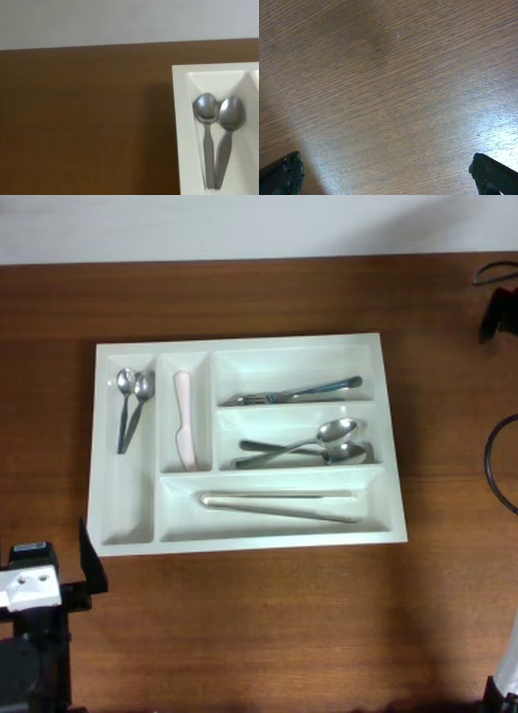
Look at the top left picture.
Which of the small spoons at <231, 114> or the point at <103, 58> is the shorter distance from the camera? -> small spoons at <231, 114>
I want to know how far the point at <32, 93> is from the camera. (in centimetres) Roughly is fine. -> 49
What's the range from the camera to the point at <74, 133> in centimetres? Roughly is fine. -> 40
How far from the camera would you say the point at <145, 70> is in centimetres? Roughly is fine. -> 53
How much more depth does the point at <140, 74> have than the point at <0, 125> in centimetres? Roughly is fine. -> 8
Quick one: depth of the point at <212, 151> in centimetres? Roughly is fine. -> 35
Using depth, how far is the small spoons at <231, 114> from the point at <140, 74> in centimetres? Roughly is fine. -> 17
